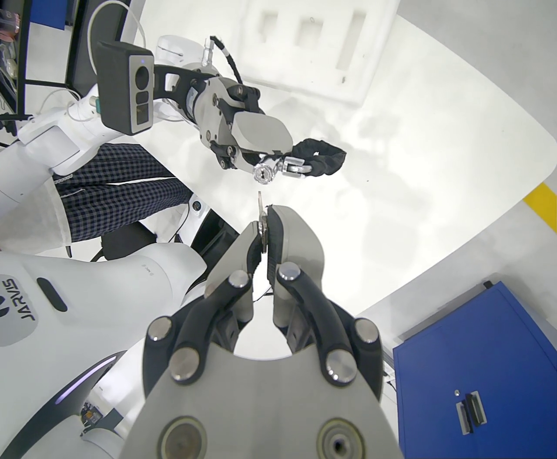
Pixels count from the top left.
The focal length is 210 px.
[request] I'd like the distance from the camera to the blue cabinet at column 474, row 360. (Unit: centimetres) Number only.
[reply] 69.8
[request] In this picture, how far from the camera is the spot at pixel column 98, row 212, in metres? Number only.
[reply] 0.760
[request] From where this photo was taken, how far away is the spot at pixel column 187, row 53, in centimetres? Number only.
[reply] 27.8
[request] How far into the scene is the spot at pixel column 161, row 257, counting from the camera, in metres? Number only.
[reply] 0.575
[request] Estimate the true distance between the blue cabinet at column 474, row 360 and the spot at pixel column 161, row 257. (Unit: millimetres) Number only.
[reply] 1155
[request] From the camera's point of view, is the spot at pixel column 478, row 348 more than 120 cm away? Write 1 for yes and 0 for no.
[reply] 0
